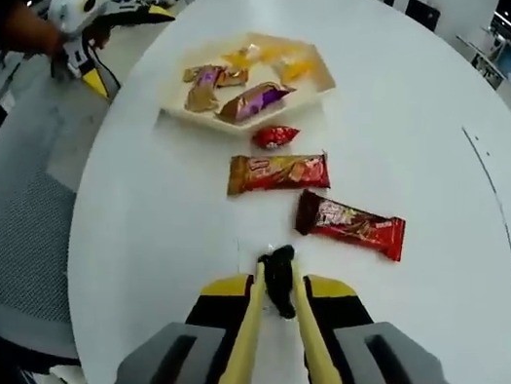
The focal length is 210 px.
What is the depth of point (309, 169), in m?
0.167
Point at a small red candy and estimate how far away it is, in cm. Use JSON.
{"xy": [272, 136], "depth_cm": 18.0}
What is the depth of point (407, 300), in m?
0.129
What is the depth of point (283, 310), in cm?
12.4
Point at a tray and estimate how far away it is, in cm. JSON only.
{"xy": [310, 88], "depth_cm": 22.8}
